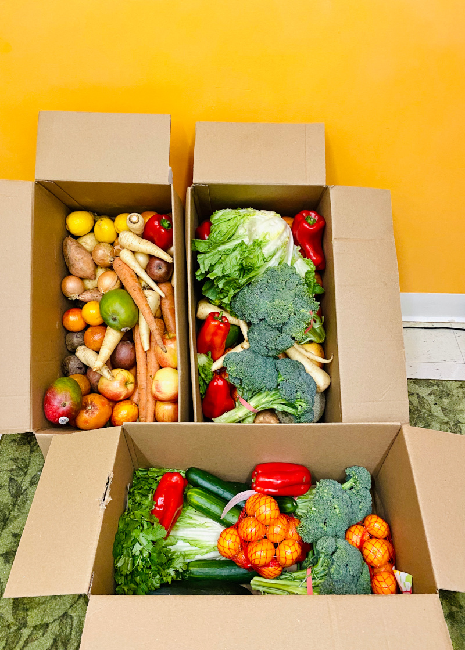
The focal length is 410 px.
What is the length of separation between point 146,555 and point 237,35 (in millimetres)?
1433

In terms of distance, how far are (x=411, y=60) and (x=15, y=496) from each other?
1972mm

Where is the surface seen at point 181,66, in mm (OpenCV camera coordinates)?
(-154, -783, 1241)

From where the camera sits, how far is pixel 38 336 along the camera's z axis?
1.22m

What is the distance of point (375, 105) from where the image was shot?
4.32 ft

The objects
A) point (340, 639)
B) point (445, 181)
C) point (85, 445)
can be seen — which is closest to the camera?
point (340, 639)

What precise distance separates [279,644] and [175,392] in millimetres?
699

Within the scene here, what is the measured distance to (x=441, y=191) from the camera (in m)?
1.55

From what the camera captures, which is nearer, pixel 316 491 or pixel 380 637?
pixel 380 637

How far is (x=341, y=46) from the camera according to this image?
1190 mm

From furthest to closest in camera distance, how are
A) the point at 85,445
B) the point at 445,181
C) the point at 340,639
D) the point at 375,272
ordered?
the point at 445,181
the point at 375,272
the point at 85,445
the point at 340,639

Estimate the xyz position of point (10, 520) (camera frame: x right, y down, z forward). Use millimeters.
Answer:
(-795, 699, 1467)

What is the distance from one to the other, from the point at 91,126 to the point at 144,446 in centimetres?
94

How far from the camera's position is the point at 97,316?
1368 mm

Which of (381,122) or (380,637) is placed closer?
(380,637)

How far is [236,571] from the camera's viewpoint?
1123 mm

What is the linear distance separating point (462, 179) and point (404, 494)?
116 cm

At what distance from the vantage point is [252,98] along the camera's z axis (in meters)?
1.31

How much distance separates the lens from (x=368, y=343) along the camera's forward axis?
1.16m

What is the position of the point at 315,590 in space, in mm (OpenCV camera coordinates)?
(214, 686, 1059)

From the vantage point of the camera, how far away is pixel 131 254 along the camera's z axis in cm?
136

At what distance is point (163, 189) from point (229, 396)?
27.0 inches

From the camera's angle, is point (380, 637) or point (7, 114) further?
point (7, 114)
